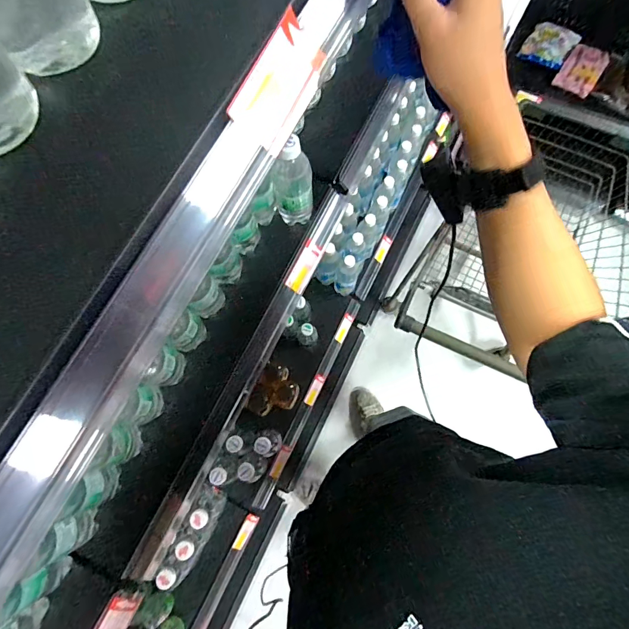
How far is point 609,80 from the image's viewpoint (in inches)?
54.65

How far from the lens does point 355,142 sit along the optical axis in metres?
0.731

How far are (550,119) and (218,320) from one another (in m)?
1.104

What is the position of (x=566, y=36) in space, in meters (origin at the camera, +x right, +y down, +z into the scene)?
(0.899, -0.996, 1.337)

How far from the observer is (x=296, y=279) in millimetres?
650

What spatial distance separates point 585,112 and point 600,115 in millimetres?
49

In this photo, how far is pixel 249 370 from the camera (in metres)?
0.665

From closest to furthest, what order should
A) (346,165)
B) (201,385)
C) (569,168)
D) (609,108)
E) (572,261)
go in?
(572,261) < (201,385) < (346,165) < (569,168) < (609,108)

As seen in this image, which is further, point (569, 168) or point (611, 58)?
point (611, 58)

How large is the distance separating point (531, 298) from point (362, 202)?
0.842 m

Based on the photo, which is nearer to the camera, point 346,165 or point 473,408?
point 346,165

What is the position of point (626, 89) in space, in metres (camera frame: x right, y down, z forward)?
(1.126, -0.816, 1.356)

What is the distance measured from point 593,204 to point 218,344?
1.192 meters

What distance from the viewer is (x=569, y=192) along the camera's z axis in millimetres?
1174

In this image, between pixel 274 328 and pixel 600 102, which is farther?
pixel 600 102

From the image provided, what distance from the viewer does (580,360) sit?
0.342 metres

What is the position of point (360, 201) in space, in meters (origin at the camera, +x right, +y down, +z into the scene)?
(0.138, -0.342, 1.137)

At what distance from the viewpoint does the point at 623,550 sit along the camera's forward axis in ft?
0.928

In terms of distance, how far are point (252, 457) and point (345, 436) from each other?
0.545m

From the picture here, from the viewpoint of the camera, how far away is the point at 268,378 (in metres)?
1.014

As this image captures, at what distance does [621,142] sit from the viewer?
99.9cm

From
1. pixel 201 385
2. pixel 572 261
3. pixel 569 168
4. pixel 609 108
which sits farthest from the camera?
pixel 609 108

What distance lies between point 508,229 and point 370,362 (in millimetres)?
1144
